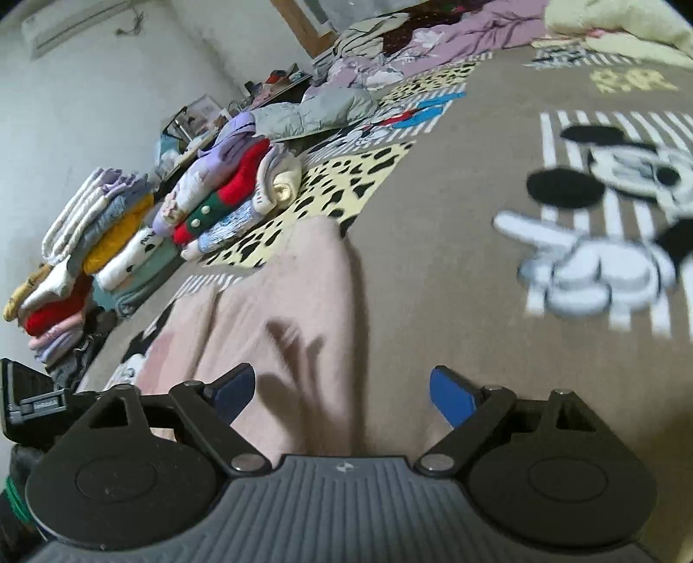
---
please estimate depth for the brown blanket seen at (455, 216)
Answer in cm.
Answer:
23.2 centimetres
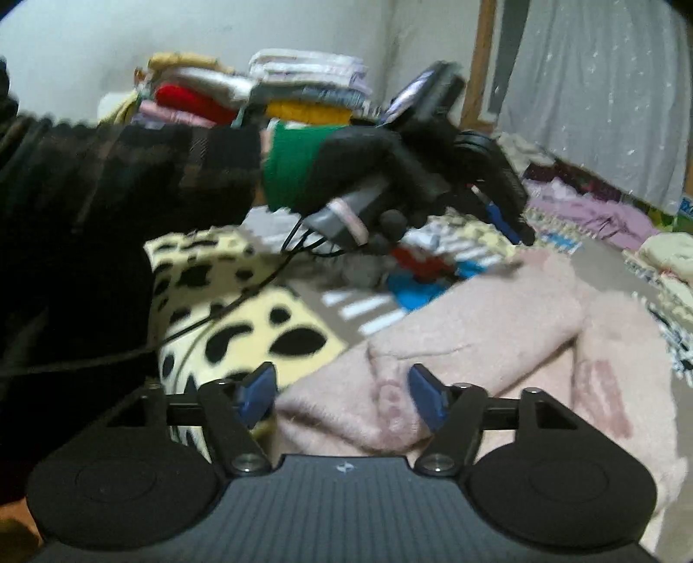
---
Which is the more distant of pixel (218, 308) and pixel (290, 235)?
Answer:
Pixel (290, 235)
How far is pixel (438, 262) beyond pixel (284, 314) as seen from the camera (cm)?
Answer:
11.8 centimetres
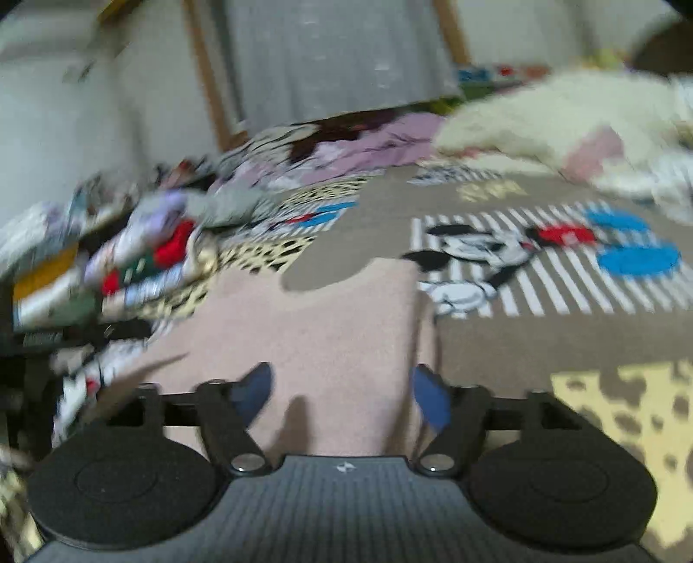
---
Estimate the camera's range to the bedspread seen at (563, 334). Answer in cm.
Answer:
20.4 centimetres
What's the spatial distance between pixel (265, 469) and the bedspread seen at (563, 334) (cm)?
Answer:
23.6 centimetres
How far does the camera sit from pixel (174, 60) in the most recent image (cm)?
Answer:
150.5 centimetres
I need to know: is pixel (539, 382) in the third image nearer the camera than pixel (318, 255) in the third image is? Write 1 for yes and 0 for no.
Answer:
1
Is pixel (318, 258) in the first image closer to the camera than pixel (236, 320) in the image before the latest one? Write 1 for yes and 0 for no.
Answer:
0
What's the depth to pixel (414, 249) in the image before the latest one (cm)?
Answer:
36.3 centimetres
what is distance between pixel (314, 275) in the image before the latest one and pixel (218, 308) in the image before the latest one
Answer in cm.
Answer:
9.3 centimetres
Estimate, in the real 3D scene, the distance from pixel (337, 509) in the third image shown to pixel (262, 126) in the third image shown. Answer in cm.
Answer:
186.3 centimetres
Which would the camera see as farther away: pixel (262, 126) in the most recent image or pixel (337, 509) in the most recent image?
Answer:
Pixel (262, 126) in the most recent image
